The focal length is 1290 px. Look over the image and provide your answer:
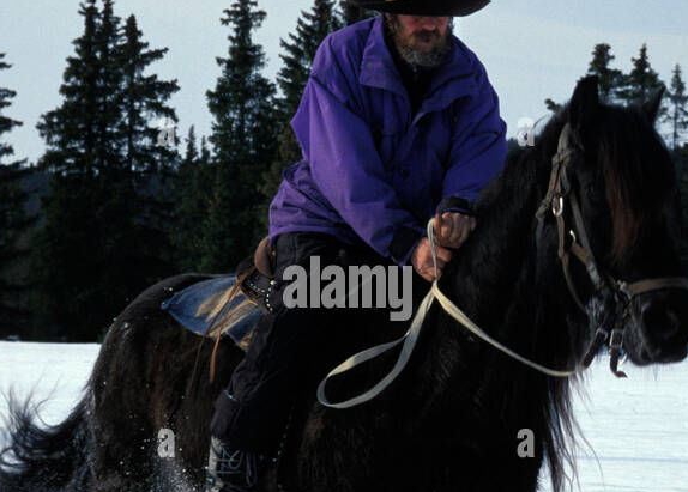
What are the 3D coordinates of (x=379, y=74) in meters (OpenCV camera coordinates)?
(0.14, -0.66, 5.06)

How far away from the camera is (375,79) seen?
5.05 metres

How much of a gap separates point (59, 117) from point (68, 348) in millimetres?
17168

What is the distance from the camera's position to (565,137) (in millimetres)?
4442

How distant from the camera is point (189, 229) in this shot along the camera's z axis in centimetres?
4742

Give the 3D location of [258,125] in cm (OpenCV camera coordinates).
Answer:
(-302, -424, 4588)

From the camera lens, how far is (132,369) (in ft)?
19.4

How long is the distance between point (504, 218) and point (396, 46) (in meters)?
0.93

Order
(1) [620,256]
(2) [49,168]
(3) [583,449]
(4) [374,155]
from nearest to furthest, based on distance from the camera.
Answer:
(1) [620,256], (4) [374,155], (3) [583,449], (2) [49,168]

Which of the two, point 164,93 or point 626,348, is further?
point 164,93

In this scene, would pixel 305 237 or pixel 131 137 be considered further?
pixel 131 137

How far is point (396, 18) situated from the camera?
5.17 meters

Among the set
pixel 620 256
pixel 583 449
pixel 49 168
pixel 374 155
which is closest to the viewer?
pixel 620 256

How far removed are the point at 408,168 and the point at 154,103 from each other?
142 ft

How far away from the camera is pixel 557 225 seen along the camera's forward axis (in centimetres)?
444

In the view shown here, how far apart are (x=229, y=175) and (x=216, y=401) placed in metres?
38.9

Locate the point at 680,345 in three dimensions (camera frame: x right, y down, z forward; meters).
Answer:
(1.05, 0.31, 4.02)

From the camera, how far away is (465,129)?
5229mm

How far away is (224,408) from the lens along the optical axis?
4.97m

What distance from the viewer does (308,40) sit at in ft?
154

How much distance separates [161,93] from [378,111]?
4313 cm

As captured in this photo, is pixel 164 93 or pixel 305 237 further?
pixel 164 93

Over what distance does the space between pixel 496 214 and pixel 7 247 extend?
150 ft
